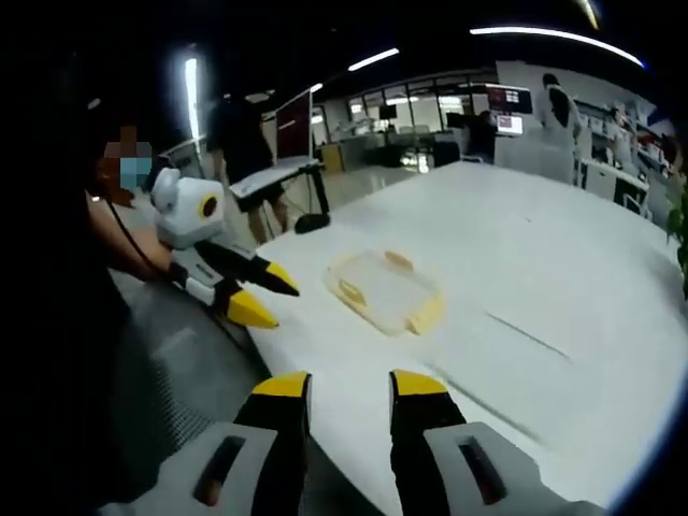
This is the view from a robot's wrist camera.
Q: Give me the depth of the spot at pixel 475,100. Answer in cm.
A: 349.2 cm.
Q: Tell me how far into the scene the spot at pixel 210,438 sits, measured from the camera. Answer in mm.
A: 43 mm.
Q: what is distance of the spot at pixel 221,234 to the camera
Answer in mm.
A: 253 mm.
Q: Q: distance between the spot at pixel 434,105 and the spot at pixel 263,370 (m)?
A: 5.912 m.
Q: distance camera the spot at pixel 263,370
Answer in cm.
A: 26.9 cm.
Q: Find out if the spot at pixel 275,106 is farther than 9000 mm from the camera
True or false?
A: False.
